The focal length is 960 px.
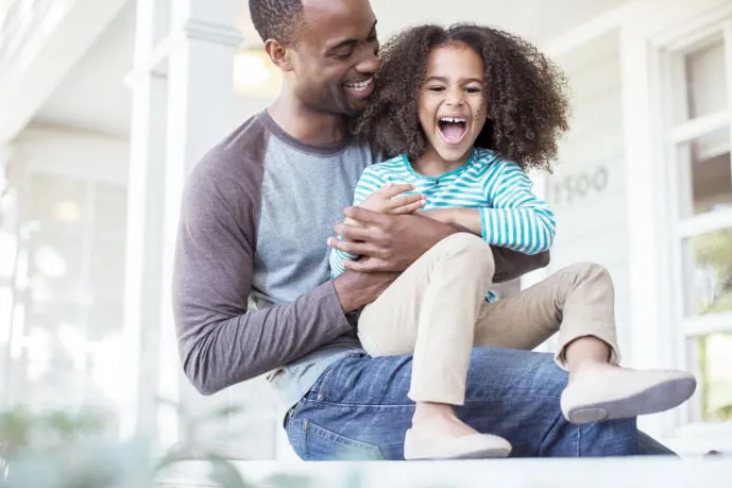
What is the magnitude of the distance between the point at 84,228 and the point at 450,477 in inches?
205

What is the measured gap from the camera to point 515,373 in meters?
1.39

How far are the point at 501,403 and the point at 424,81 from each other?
1.92 feet

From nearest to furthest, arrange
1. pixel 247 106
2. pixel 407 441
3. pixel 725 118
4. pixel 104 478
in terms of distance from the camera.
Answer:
pixel 104 478
pixel 407 441
pixel 725 118
pixel 247 106

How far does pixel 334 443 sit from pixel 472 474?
1.88 feet

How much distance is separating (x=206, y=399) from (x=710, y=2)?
2.25 metres

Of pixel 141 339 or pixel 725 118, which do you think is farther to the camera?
pixel 725 118

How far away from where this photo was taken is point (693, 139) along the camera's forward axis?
3498 millimetres

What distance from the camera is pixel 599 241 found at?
4.09m

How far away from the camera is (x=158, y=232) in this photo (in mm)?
2749

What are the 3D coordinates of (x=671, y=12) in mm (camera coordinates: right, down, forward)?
(1105, -837, 3473)

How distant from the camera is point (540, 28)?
4.07 meters

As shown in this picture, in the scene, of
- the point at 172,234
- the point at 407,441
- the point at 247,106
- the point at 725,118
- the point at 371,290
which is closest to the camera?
the point at 407,441

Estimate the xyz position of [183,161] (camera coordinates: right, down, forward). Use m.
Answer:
(-0.45, -0.20, 2.38)

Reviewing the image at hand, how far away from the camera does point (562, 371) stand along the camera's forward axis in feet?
4.50

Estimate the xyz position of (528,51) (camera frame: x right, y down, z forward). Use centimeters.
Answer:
(29, -35, 173)

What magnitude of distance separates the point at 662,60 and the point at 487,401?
8.35 ft

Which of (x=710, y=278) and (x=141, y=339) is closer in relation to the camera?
(x=141, y=339)

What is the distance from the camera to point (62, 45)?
166 inches

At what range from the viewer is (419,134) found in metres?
1.67

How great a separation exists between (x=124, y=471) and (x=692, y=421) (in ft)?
11.1

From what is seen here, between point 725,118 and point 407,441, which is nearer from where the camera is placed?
point 407,441

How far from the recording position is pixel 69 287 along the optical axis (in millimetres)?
5770
